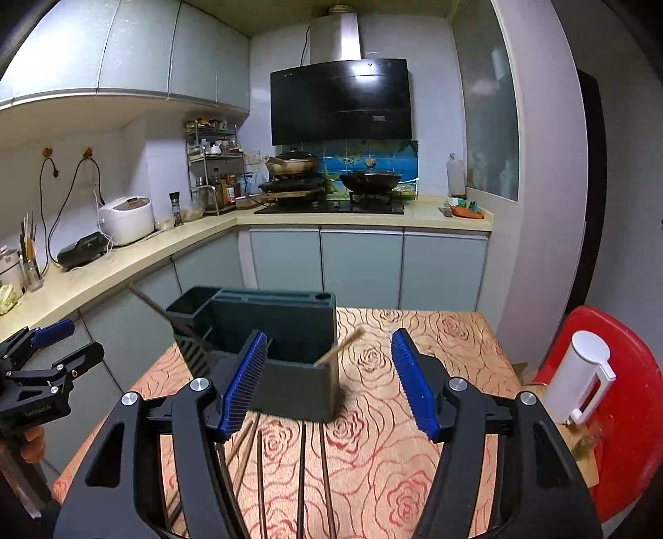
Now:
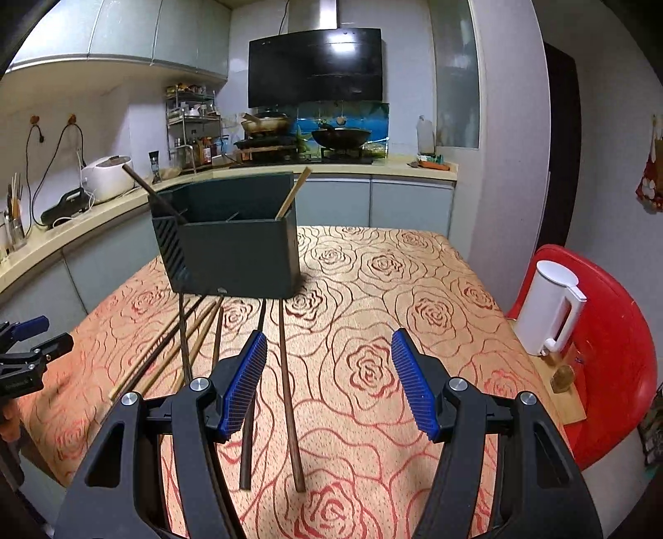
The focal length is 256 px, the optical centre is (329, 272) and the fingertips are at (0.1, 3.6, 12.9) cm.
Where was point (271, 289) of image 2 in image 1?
[309, 410]
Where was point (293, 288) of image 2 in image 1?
[333, 408]
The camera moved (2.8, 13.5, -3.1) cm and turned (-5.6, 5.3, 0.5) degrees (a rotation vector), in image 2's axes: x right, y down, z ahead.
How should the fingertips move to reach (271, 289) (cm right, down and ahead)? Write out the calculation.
Match in image 1: (309, 410)
Lens distortion: too large to triangulate
Depth by eye ≈ 34.1 cm
Right of the camera ≈ -7.9 cm
Down from the camera ≈ 2.4 cm
From the fingertips = (right, down, depth) − fingertips = (-7.9, 2.4, 34.1) − (0.1, 3.6, 12.9) = (-8.0, -1.2, 21.2) cm
Between the fingers? no
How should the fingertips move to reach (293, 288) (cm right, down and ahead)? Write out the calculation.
Match in image 1: (333, 408)
Lens distortion: too large to triangulate
Depth by eye ≈ 35.4 cm
Right of the camera = (x − centre x) × depth ÷ focal length = (293 − 329) × 35.4 ÷ 256 = -5.0 cm
Down from the camera = (y − centre y) × depth ÷ focal length = (288 − 272) × 35.4 ÷ 256 = 2.2 cm
From the fingertips = (right, down, depth) − fingertips = (-5.0, 2.2, 35.4) − (0.1, 3.6, 12.9) = (-5.1, -1.4, 22.5) cm
Between the fingers? no
